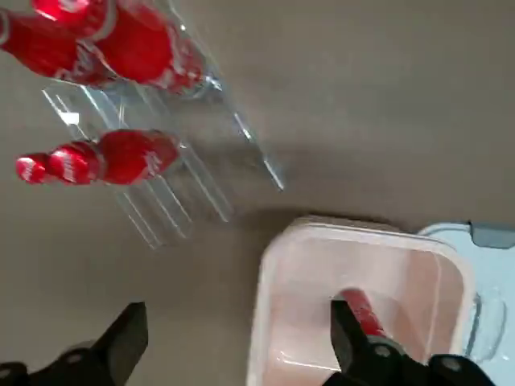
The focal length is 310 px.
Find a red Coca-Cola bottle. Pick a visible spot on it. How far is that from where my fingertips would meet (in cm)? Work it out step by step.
Where the fingertips would meet: pixel (241, 303), depth ≈ 15.6 cm
Red Coca-Cola bottle: pixel (125, 157), depth ≈ 26.7 cm
Ahead = object depth - fingertip depth = 26.7 - 15.6 = 11.1 cm
Right of the fingertips ≈ -10.5 cm
Down from the fingertips ≈ -8.7 cm
Straight-line distance = √(ahead² + right² + down²) = √(11.1² + (-10.5)² + (-8.7)²) = 17.6 cm
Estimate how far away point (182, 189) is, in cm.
49.4
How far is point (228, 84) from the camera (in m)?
0.46
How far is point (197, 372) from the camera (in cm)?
55.7
